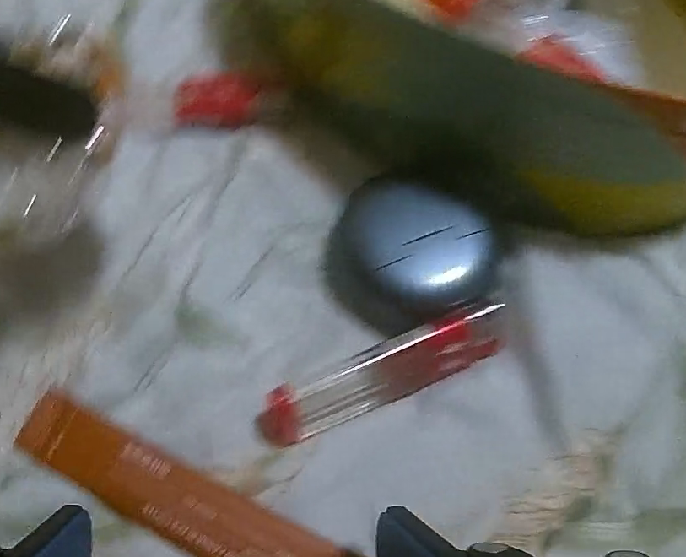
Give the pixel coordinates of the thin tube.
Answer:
[376, 375]

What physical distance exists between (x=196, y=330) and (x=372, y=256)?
0.055 metres

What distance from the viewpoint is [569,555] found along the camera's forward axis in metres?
0.154

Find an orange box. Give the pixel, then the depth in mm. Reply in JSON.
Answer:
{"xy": [190, 516], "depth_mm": 144}

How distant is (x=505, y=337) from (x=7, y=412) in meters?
0.145

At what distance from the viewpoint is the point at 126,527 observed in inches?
5.37

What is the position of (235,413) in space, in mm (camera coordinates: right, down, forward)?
(-30, 37, 165)

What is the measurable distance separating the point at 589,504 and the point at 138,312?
144 millimetres

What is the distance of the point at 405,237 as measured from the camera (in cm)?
18.1

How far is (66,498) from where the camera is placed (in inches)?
5.32

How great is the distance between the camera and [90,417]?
14.6 cm

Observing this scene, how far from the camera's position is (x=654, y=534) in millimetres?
160

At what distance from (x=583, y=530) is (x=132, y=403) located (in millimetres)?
134

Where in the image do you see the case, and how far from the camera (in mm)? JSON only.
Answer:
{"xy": [418, 247], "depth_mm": 180}

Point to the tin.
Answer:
(495, 110)

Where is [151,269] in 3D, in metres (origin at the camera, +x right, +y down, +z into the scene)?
(-0.056, -0.004, 0.176)

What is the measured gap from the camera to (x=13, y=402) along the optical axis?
0.461 ft

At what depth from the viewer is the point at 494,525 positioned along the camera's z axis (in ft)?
0.510
